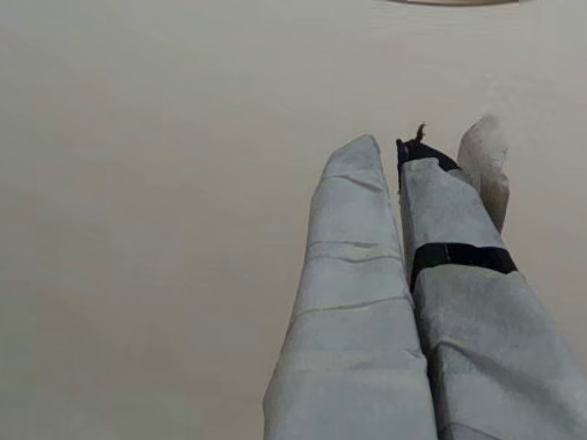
Is pixel (x=153, y=146) further away from the camera than pixel (x=534, y=64)? True or false? -> false
Is pixel (x=104, y=382) further away from the camera than pixel (x=520, y=42)? True or false? -> false
Is pixel (x=296, y=107) further away from the camera than pixel (x=86, y=368)? True or false? -> true
Work out how far pixel (x=178, y=107) is from the camera's viewpoint. Use millimeters. -> The distance from the camera to pixel (x=178, y=107) is 369 mm.
Kindly provide the distance between pixel (x=178, y=107) and pixel (x=296, y=107). Use millimeters. -> The vector from pixel (x=178, y=107) to pixel (x=296, y=107) has a length of 58 mm.
Not the pixel distance, the real one: how far is pixel (x=86, y=368) from pixel (x=153, y=146)? Use millimeters. -> A string stretched from pixel (x=86, y=368) to pixel (x=153, y=146) would measure 115 mm.
How far are pixel (x=534, y=64) and pixel (x=104, y=382) from each other? Use millimeters. -> The estimated distance from pixel (x=104, y=382) to pixel (x=534, y=64) is 285 mm.
